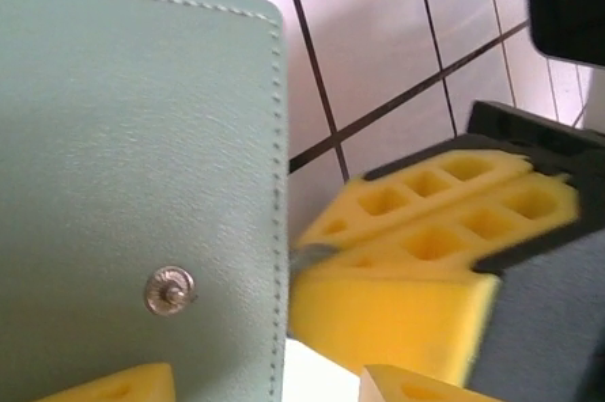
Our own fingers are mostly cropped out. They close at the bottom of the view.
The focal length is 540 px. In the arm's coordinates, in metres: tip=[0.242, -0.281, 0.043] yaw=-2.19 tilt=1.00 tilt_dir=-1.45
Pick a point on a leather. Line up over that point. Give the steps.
Leather: pixel (53, 132)
Where the gripper would land: (231, 382)
Error right in the image ≈ -0.036 m
Error up in the image ≈ 0.040 m
Image right, in the arm's axes = (cos(yaw), sin(yaw)) = (cos(-2.19), sin(-2.19)) = (-0.580, -0.814)
Image up, in the arm's axes = (-sin(yaw), cos(yaw)) = (0.814, -0.580)
Move = error right × image right + error up × image up = -0.036 × (-0.580, -0.814) + 0.040 × (0.814, -0.580) = (0.053, 0.006) m
Target = tip + move = (0.242, -0.281) + (0.053, 0.006) = (0.295, -0.275) m
Distance to move = √(0.053² + 0.006²) = 0.053 m
Lined up before moving (within 0.02 m)? 0.053 ≥ 0.02, so no
